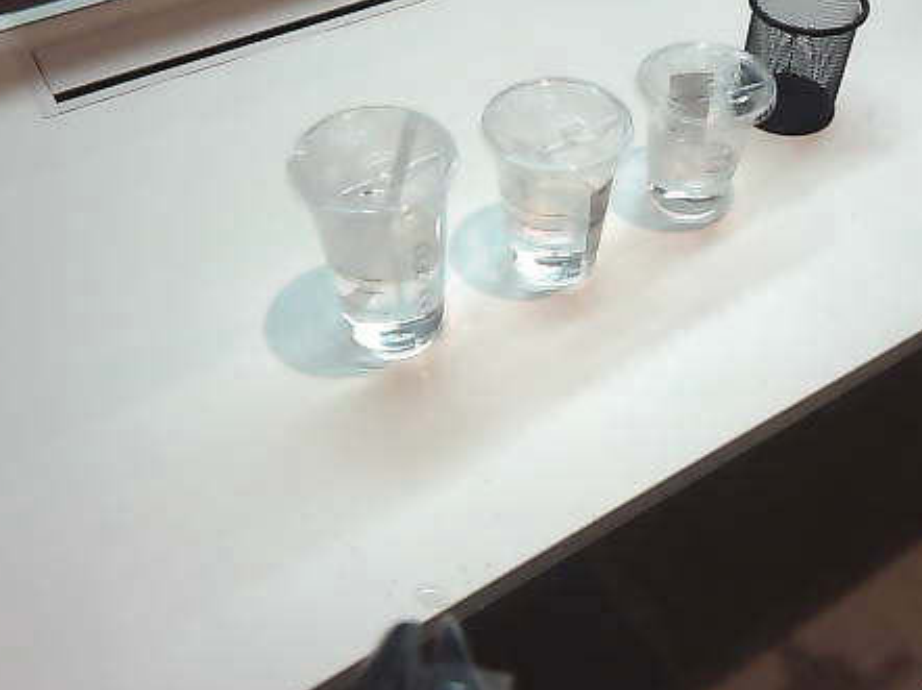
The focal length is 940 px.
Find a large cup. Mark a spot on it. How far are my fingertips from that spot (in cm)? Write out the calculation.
Where the fingertips would meet: pixel (425, 661), depth ~ 9.5 cm
Large cup: pixel (372, 165), depth ~ 54.0 cm
Forward = object depth - fingertip depth = 54.0 - 9.5 = 44.5 cm
Right of the fingertips ~ -7.4 cm
Down from the fingertips ~ -10.4 cm
Straight-line distance = sqrt(forward**2 + right**2 + down**2) = sqrt(44.5**2 + (-7.4)**2 + (-10.4)**2) = 46.3 cm
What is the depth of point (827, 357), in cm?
62.7
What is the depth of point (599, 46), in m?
0.87
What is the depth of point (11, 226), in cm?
70.8
